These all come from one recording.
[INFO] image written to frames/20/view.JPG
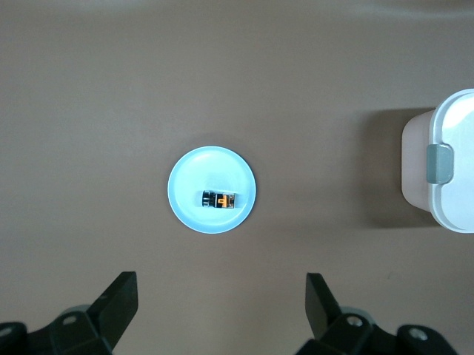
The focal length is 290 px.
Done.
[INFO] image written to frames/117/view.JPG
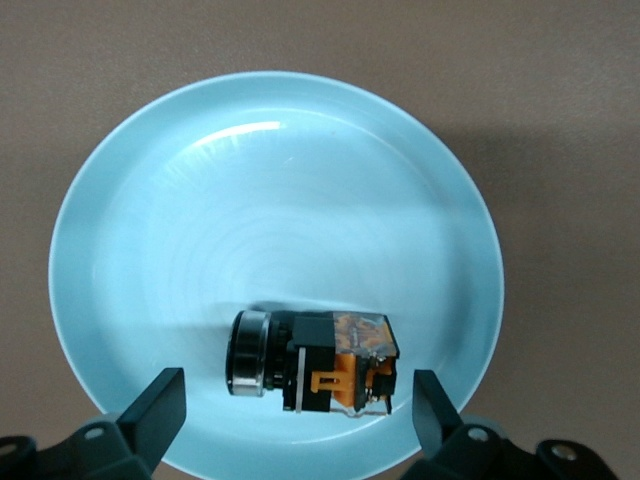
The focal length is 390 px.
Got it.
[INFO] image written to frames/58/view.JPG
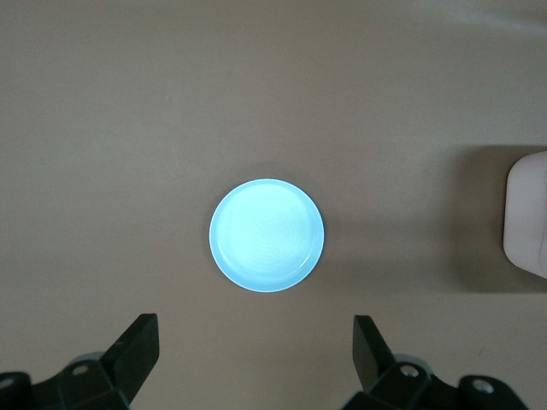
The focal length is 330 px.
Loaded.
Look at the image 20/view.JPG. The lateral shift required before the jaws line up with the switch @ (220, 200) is 2.9 centimetres to the left.
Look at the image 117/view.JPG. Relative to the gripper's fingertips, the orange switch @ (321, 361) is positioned 1.0 centimetres to the right, 2.0 centimetres up and 1.7 centimetres back.
